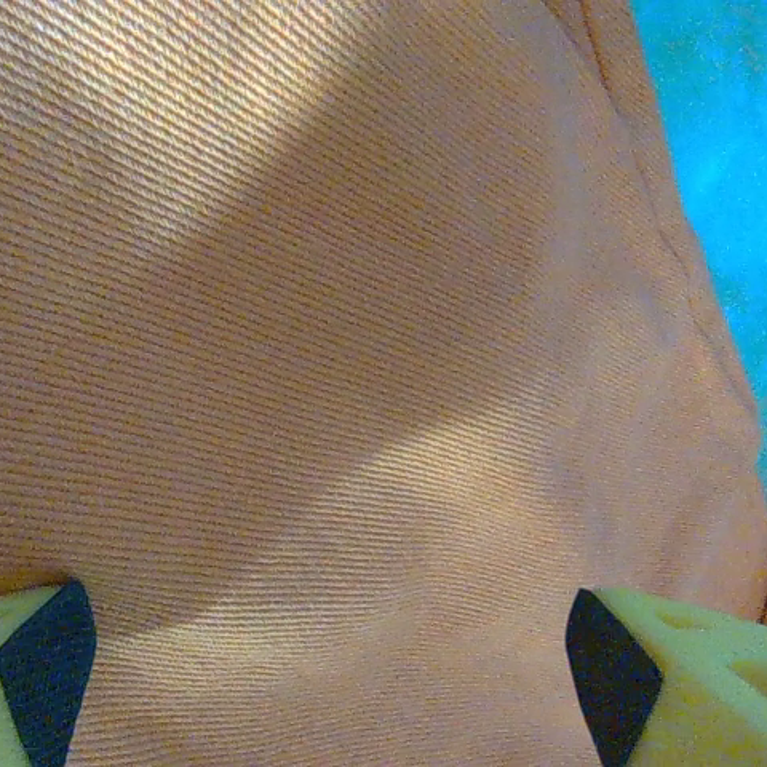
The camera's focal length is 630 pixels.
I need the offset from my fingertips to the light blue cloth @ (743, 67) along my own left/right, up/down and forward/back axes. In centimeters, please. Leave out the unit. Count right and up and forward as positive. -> [+13.2, +6.3, +15.9]
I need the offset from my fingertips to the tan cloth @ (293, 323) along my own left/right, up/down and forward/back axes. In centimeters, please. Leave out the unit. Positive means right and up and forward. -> [-0.7, +2.8, +3.3]
